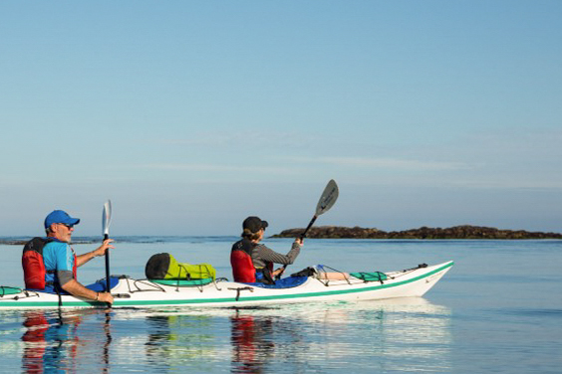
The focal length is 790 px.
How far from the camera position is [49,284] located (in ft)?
49.2

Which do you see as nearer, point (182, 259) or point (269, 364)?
point (269, 364)

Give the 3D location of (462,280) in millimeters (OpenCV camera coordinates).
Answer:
(6526, 3366, 28945)

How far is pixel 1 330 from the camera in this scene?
13.0 m

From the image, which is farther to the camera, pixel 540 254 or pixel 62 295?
pixel 540 254

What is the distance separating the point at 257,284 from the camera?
17.2 m

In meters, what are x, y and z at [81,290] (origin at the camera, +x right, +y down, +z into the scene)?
(-3.83, 2.00, 14.92)

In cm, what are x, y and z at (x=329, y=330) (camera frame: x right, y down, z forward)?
(85, 254, 1400)

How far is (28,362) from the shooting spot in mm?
9995

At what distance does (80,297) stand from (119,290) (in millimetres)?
1076

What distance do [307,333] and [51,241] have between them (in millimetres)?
5134

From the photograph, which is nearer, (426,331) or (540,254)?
(426,331)

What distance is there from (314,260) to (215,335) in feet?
105

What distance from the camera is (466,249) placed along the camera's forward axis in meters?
68.0

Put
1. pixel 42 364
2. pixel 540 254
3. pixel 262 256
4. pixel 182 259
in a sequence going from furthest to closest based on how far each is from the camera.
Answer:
pixel 540 254 > pixel 182 259 > pixel 262 256 > pixel 42 364

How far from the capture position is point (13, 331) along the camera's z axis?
13.0 m

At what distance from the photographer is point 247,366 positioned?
32.7 ft

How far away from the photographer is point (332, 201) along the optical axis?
803 inches

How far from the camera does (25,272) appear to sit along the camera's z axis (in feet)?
49.7

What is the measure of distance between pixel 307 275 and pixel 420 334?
16.1 feet

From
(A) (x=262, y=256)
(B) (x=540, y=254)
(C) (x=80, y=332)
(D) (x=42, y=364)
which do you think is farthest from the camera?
(B) (x=540, y=254)

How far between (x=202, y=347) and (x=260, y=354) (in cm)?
102

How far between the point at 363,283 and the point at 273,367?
30.2 ft
